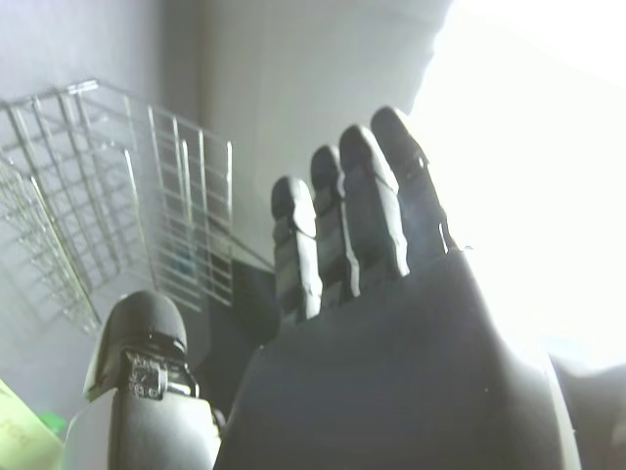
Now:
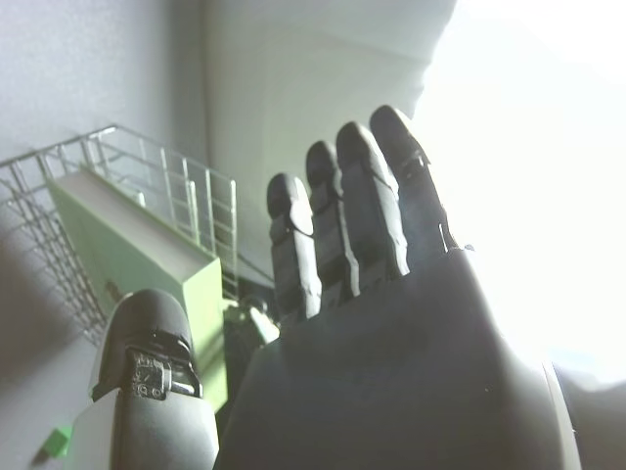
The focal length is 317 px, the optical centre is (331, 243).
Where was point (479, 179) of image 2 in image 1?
[484, 157]
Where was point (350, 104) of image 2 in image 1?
[354, 71]
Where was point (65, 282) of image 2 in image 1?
[42, 255]
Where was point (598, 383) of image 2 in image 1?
[586, 369]
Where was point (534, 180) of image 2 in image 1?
[540, 159]
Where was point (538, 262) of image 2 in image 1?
[538, 246]
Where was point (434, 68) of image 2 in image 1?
[445, 33]
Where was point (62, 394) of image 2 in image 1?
[39, 377]
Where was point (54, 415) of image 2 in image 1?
[31, 400]
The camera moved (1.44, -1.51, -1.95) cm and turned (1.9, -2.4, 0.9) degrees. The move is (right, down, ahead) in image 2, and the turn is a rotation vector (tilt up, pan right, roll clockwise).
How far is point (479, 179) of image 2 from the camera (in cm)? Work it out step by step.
In image 1: (484, 157)
Lens distortion: small
Without the rotation = (484, 157) rotated by (-1.9, 2.4, -0.9) degrees = (498, 164)
Disparity in x = 498 - 479 = 19 px
Pixels from centre = 498 - 331 = 167 px
Depth = (focal length * move right - pixels from centre * move ahead) / disparity = (317 * 1.44 - 167 * (-1.95)) / 19 = (456.48 - (-325.65)) / 19 = 782.13 / 19 = 41.2 cm
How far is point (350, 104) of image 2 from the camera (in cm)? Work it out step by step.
In image 1: (354, 71)
Lens distortion: small
Without the rotation = (354, 71) rotated by (-1.9, 2.4, -0.9) degrees = (364, 83)
Disparity in y = 83 - 104 = -21 px
Pixels from centre = 83 - 243 = -160 px
Depth = (focal length * move down - pixels from centre * move ahead) / disparity = (317 * (-1.51) - (-160) * (-1.95)) / (-21) = (-478.67 - 312) / (-21) = -790.67 / (-21) = 37.7 cm
